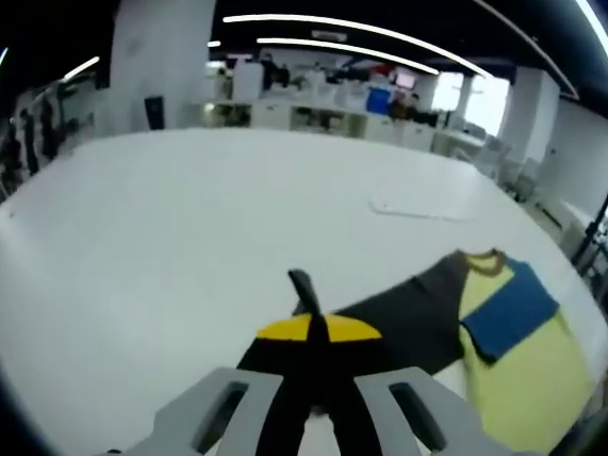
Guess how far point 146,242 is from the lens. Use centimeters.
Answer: 31.3 centimeters
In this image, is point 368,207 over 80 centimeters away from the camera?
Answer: No
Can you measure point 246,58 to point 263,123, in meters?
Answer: 3.174 meters
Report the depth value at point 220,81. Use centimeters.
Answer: 192.0 centimeters
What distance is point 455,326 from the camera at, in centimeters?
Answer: 23.1 centimeters
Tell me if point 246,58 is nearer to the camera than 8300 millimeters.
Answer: Yes
